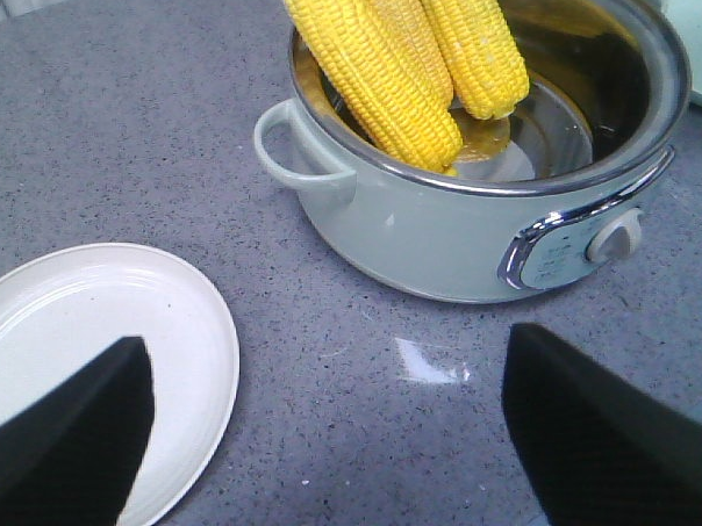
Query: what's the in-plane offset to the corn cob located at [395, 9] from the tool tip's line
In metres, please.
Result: 0.048 m to the right and 0.062 m up.
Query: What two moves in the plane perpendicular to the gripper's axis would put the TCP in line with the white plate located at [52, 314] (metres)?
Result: 0.184 m to the left and 0.132 m down.
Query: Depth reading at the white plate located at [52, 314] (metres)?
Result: 0.394 m.
